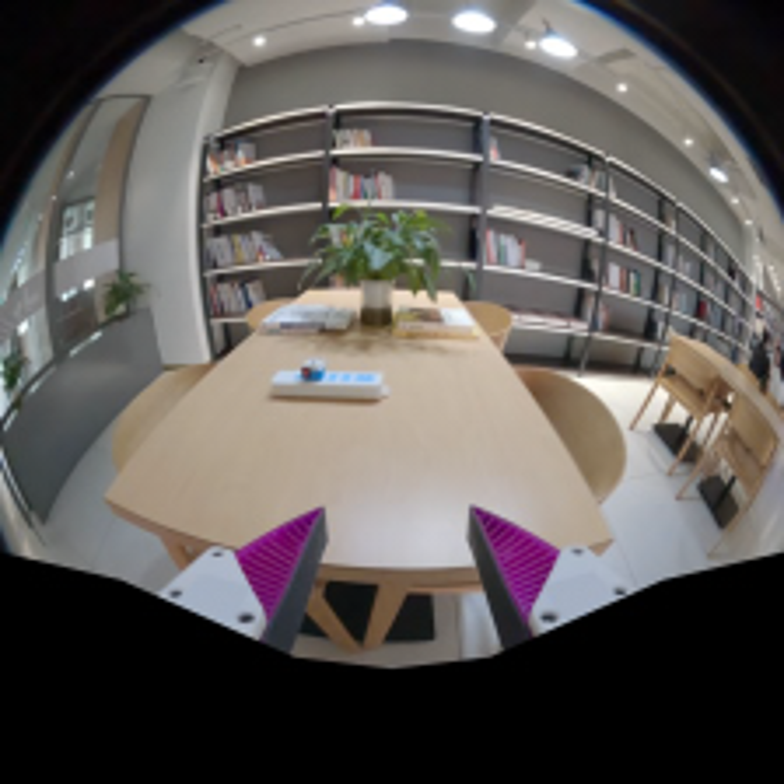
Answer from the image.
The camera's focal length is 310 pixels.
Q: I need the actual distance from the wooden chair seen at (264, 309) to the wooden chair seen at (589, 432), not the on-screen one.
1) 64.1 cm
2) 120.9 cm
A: 2
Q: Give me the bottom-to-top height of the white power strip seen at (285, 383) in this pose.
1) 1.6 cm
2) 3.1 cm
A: 2
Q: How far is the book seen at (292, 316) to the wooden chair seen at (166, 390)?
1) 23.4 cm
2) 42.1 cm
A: 2
